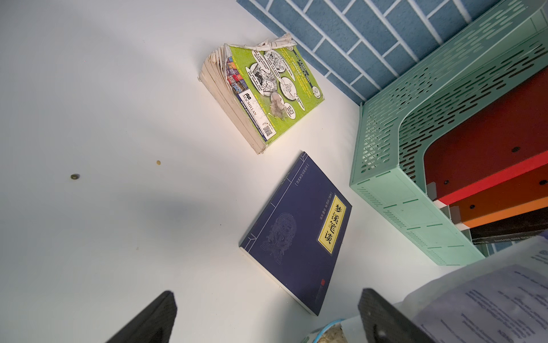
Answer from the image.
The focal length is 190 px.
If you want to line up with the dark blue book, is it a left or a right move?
right

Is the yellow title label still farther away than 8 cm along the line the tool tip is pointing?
Yes

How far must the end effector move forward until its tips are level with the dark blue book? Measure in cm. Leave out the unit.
13.4

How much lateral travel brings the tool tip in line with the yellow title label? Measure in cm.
right: 11.2

